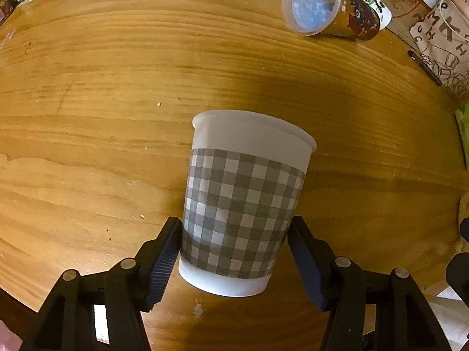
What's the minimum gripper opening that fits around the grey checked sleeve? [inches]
It measures about 2.0 inches.
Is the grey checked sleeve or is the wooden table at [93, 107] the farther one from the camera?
The wooden table is further.
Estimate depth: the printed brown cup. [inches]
About 5.8 inches from the camera.
